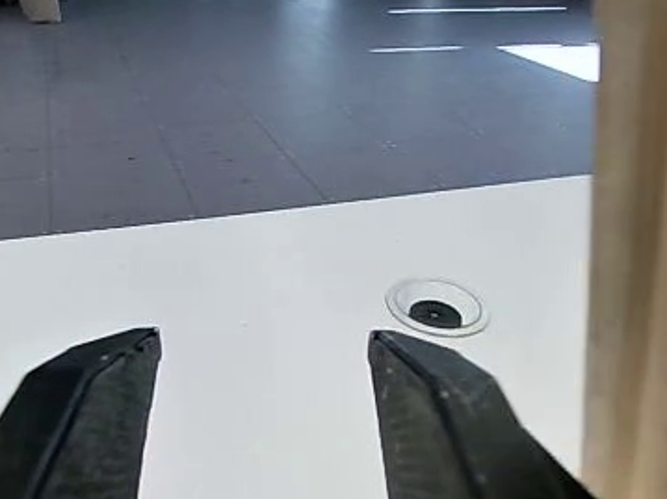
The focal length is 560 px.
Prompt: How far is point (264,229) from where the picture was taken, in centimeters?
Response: 40.1

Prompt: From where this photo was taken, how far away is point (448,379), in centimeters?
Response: 7.4

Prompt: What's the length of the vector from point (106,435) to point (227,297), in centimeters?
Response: 26.3

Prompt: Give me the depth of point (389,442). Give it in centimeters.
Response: 8.7

